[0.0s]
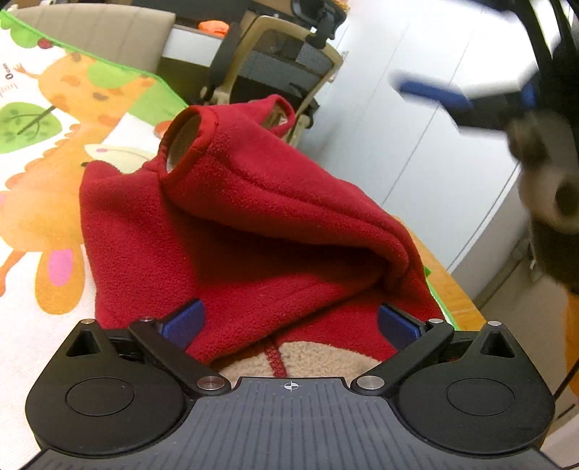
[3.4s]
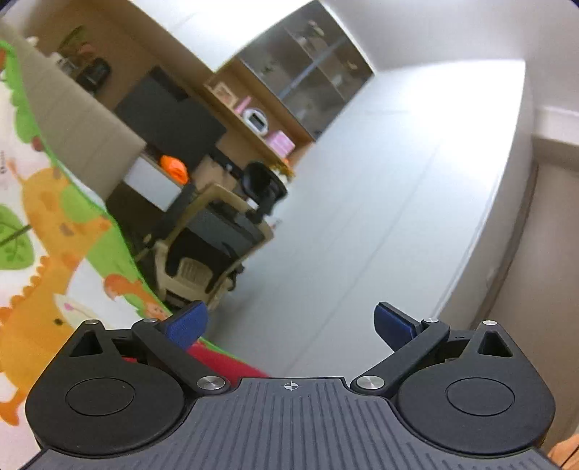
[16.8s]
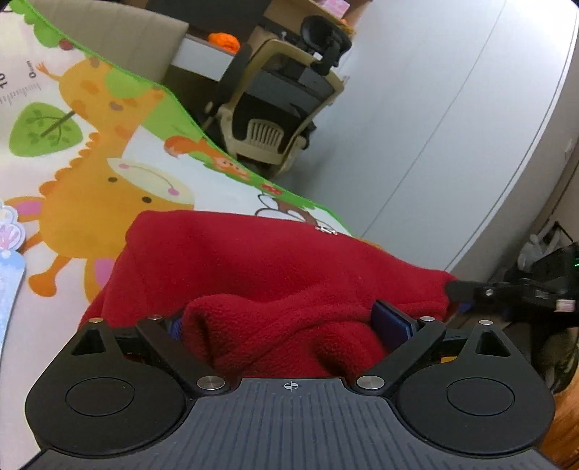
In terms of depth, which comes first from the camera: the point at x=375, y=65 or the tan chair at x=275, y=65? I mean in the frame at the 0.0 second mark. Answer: The tan chair at x=275, y=65
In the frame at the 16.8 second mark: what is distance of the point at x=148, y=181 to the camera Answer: Approx. 13.3 in
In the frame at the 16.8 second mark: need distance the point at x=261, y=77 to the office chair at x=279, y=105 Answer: Approx. 7.4 in
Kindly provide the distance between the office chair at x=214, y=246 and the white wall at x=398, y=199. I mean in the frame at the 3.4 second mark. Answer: Approx. 35.2 in
